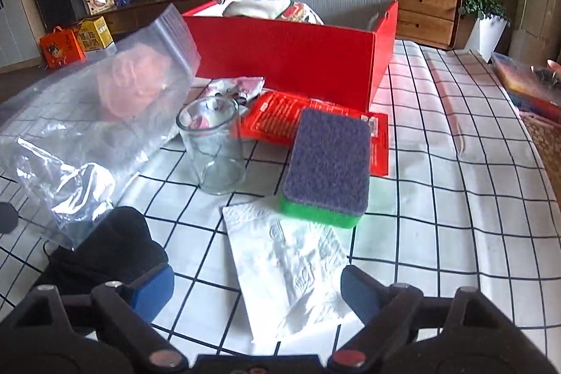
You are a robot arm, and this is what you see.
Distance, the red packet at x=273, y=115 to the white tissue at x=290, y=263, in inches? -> Approx. 6.5 in.
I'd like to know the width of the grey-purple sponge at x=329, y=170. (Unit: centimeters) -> Approx. 6.7 cm.
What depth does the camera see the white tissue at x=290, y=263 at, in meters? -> Approx. 0.236 m.
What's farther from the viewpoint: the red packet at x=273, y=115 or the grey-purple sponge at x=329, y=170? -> The red packet.
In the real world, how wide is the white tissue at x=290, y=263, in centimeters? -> Approx. 8.5 cm.
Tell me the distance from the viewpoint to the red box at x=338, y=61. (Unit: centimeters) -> Approx. 32.7 cm.
